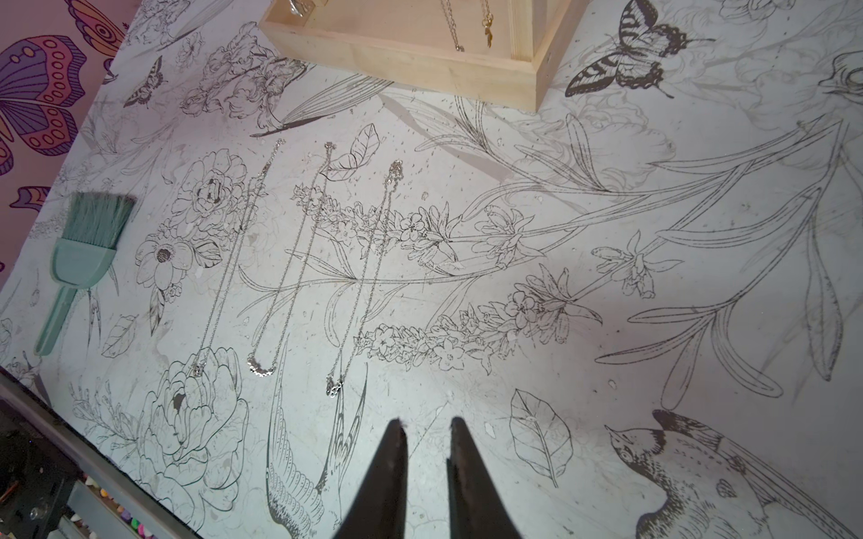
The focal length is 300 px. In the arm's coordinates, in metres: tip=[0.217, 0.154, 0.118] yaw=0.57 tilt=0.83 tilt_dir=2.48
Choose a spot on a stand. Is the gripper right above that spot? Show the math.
Stand: at (420, 50)
Spot straight below the gripper: (484, 402)
Gap right in the image ≈ -0.029 m
Gap up in the image ≈ 0.238 m
Image right, in the arm's axes = (cos(yaw), sin(yaw)) = (cos(0.57), sin(0.57)) = (0.842, 0.540)
Image up, in the arm's axes = (-sin(yaw), cos(yaw)) = (-0.540, 0.842)
Move = gap right * image right + gap up * image up = -0.029 * (0.842, 0.540) + 0.238 * (-0.540, 0.842) = (-0.153, 0.185) m
New position = tip + move = (0.217, 0.154) + (-0.153, 0.185) = (0.064, 0.339) m
Distance to move = sqrt((-0.153)^2 + 0.185^2) = 0.240 m
Lined up (within 0.02 m)? 0.240 >= 0.02, so no
